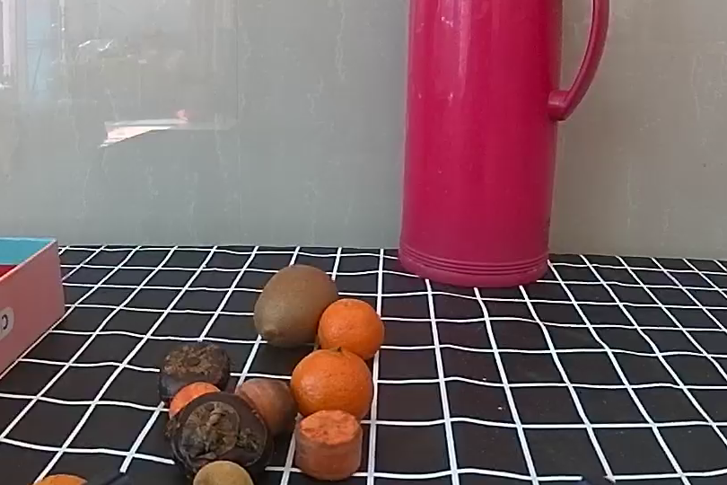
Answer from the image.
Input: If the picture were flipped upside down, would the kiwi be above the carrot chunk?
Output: no
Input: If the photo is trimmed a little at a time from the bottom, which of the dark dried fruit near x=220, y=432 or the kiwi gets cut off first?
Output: the dark dried fruit
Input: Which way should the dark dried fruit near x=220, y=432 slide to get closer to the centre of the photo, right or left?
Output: right
